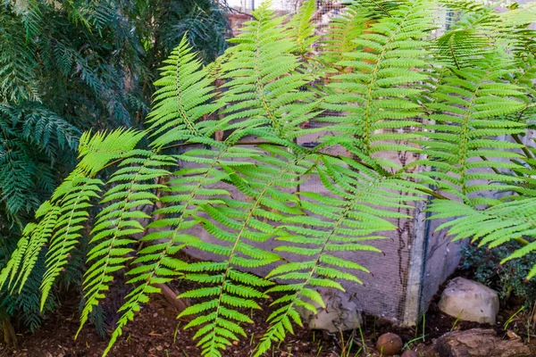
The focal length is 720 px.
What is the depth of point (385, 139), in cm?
145.3
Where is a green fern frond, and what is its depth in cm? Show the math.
Position in the image: (473, 127)
Opposite edges: (463, 198), (488, 55)
Apparent size = sqrt((488 - 463)**2 + (198 - 55)**2) = 145 px
Real size ~ 29.3 cm
Distance = focal length * real size / apparent size = 720 * 29.3 / 145 = 145.5 cm
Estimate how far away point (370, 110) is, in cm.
142.8
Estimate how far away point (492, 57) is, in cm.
147.7
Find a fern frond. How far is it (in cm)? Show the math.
Position in the image: (121, 221)
Opposite edges: (77, 334), (150, 152)
Apparent size = sqrt((150 - 77)**2 + (334 - 152)**2) = 196 px
Real size ~ 36.6 cm
Distance = focal length * real size / apparent size = 720 * 36.6 / 196 = 134.4 cm
